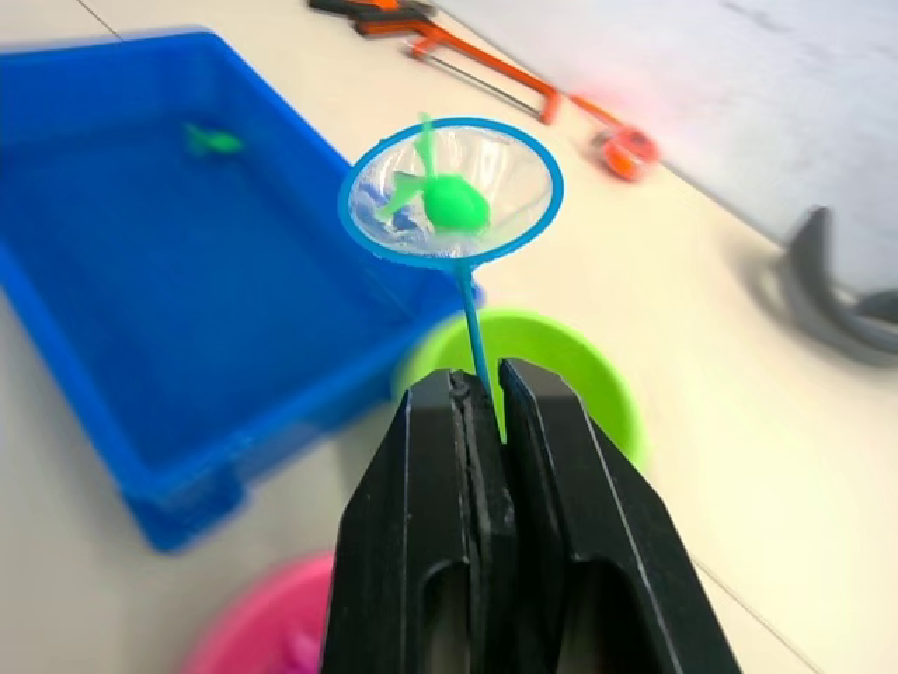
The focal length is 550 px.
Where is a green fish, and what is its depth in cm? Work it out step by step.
Location: (204, 141)
Edges: (188, 138), (240, 150)
Span in the image = √((240 - 188)² + (150 - 138)²) = 53 px
True span ≈ 3.7 cm
Depth = focal length × true span / span in the image = 550 × 3.7 / 53 = 38.4 cm
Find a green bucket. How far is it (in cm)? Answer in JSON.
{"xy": [606, 400], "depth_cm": 29.3}
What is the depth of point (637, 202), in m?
0.569
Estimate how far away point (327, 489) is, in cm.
29.4
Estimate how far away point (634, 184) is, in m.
0.588
